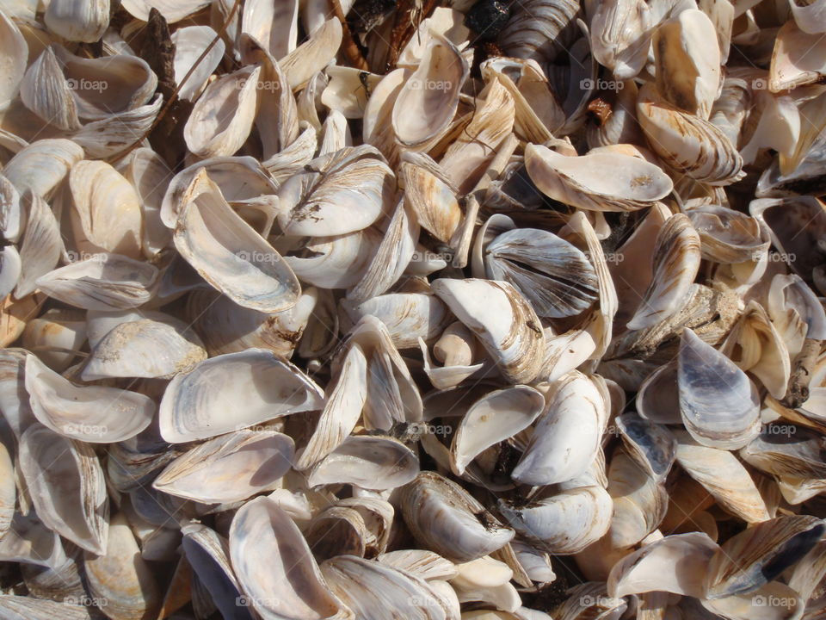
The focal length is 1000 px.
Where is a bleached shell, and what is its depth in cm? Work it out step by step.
Location: (233, 395)
Opposite edges: (159, 412), (309, 378)
Size in pixels = √((309 − 159)² + (412 − 378)²) = 154 px
True size ≈ 2.4 cm
Depth = focal length × true size / size in pixels = 1000 × 2.4 / 154 = 15.6 cm
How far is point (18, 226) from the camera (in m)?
0.157
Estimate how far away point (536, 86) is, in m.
0.188
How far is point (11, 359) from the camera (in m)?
0.154
